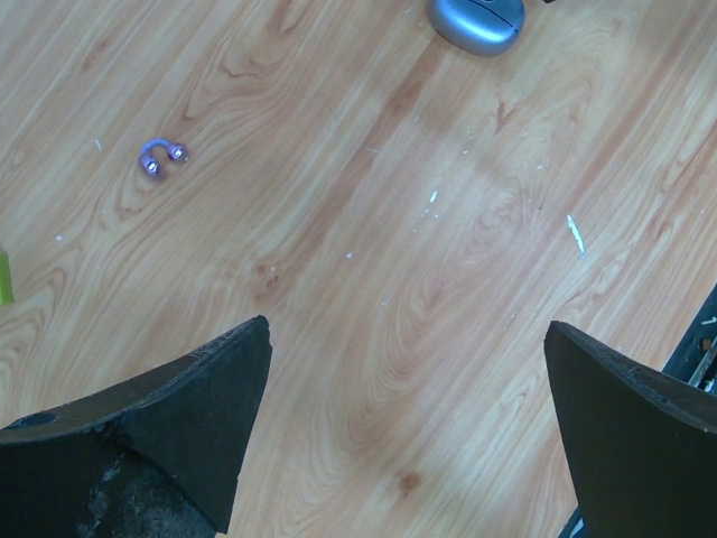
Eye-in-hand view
From the lens, the point at (459, 204) is about 0.331 m away.
The point at (207, 110) lies at roughly 0.330 m from the camera.
Seen from the camera, the point at (503, 46) lies at a depth of 0.312 m.
The estimated distance from the point at (159, 86) to the point at (214, 237) is 0.103 m.
The camera sees the point at (478, 105) at a depth of 0.331 m.
